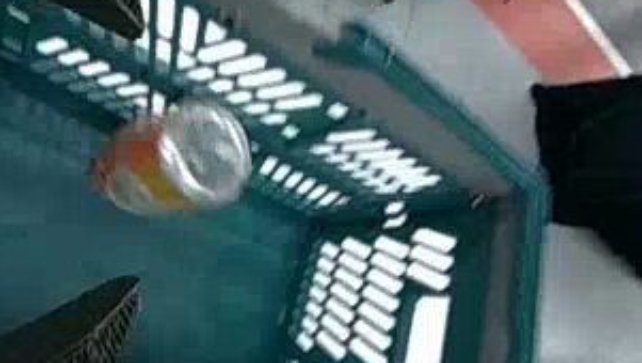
Which of these is closer to the viewer: the spot at (5, 26) or the spot at (327, 69)?
spot at (327, 69)
how far is it the spot at (431, 122) to the spot at (9, 30)
In centimetres, please.
27.9
What's the distance from my viewpoint to the spot at (73, 163)? In centimetres, please.
36.1
The spot at (94, 146) is how far from the camera? In centimetres, please.
37.1
